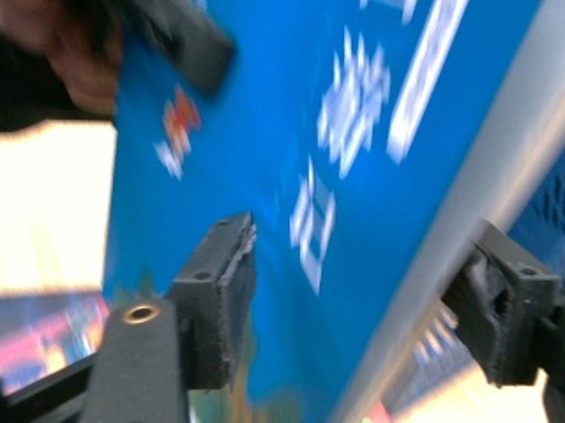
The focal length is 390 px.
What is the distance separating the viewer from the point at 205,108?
154 mm

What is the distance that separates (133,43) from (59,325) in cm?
16.0

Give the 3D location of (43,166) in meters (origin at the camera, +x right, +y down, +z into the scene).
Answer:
(-0.275, -0.052, 0.466)

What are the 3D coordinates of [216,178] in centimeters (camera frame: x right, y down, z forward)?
(-2.6, -1.3, 15.4)

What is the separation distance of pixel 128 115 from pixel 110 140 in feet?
1.301

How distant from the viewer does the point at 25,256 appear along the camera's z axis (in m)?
0.351

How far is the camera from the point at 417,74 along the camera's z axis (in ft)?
0.291

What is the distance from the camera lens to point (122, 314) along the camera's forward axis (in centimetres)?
6.7

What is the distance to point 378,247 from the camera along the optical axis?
0.102 meters

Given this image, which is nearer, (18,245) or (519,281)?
(519,281)

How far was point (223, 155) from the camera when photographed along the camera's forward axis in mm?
150

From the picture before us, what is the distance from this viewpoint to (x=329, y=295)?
11.6 centimetres

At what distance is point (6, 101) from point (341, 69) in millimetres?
219

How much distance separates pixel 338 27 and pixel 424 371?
10.16 inches

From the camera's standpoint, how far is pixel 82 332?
0.747ft

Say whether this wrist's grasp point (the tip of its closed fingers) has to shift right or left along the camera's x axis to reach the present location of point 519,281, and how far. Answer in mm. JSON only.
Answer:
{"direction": "right", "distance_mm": 24}

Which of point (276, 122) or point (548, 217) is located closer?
point (276, 122)

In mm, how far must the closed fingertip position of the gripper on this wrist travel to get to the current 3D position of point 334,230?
3

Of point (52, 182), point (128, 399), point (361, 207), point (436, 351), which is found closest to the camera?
point (128, 399)

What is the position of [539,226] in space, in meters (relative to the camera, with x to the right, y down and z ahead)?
(0.275, 0.016, 0.387)

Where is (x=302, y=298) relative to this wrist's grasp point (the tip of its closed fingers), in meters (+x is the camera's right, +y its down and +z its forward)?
(-0.012, 0.022, 0.014)

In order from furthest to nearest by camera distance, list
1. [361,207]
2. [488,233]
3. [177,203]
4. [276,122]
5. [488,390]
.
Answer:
[488,390], [177,203], [276,122], [361,207], [488,233]

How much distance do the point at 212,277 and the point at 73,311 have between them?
20.4 cm

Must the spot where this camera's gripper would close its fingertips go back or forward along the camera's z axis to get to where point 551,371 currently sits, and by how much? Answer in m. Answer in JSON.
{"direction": "back", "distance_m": 0.047}

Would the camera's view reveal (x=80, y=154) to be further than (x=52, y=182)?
Yes

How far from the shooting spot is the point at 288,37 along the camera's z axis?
0.118 m

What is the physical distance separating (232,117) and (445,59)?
81 mm
